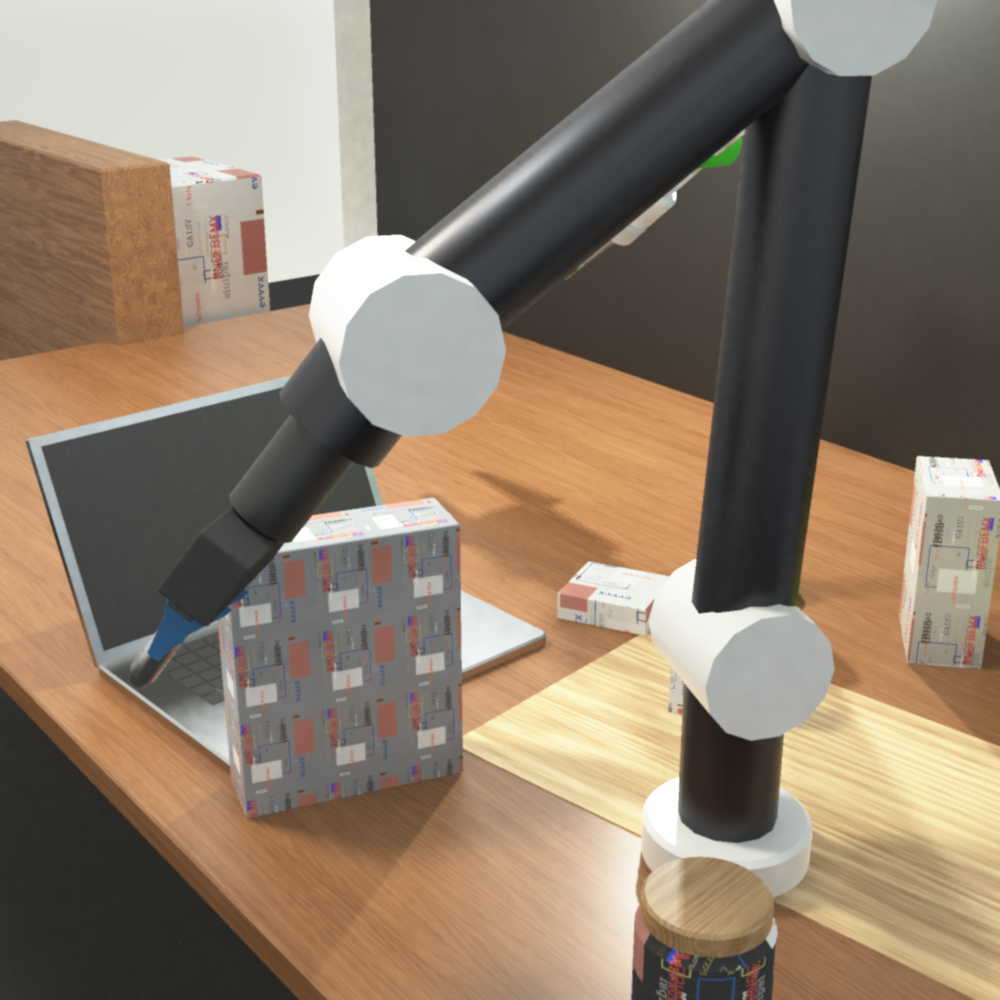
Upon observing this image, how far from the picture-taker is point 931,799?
1.107 m

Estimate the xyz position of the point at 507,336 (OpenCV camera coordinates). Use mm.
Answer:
(12, -259, 2307)

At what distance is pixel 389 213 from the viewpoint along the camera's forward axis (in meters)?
2.509

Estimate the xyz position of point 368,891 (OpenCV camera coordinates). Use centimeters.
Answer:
(-9.1, 27.0, 100.6)

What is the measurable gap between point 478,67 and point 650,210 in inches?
31.38

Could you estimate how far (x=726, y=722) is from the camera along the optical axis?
938mm

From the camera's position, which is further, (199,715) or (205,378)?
(205,378)

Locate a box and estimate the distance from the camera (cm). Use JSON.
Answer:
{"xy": [347, 660], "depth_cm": 107.0}

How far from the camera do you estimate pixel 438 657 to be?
3.602 feet

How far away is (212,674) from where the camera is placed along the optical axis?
1265 millimetres

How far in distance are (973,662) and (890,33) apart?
672 mm

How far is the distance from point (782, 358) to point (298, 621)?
396 mm

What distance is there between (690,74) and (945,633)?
2.217 ft

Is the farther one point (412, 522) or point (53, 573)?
point (53, 573)

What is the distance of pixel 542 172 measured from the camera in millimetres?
788

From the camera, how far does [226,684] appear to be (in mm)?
1087

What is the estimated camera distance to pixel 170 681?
125.5 cm

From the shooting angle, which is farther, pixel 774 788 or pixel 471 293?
pixel 774 788
